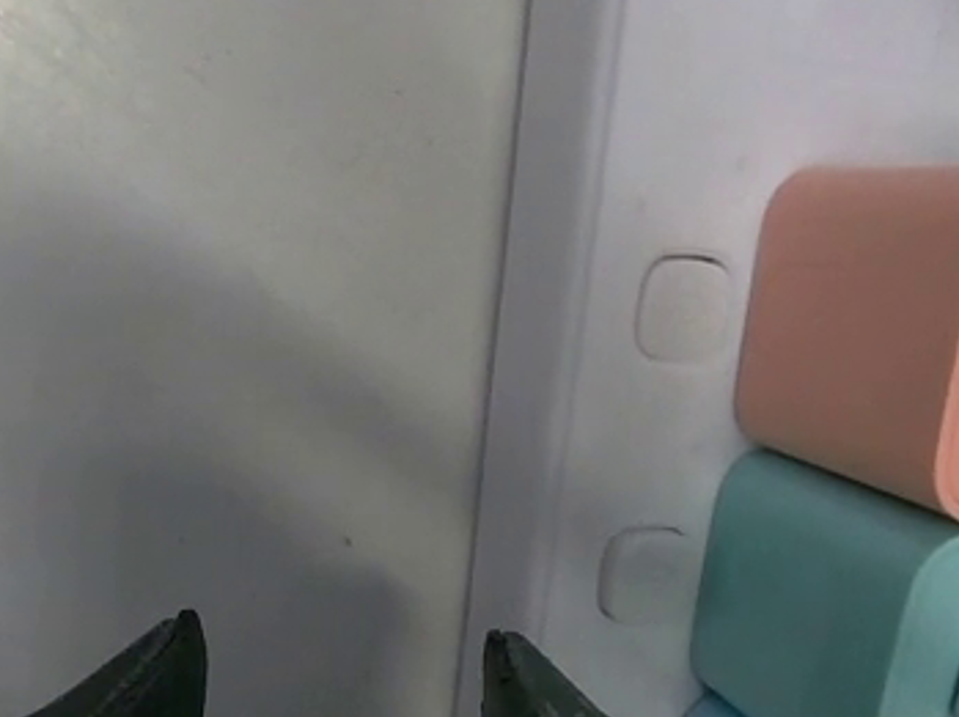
> Want to know: the teal plug at (847, 602) or the white power strip, nearer the gripper tips?
The teal plug
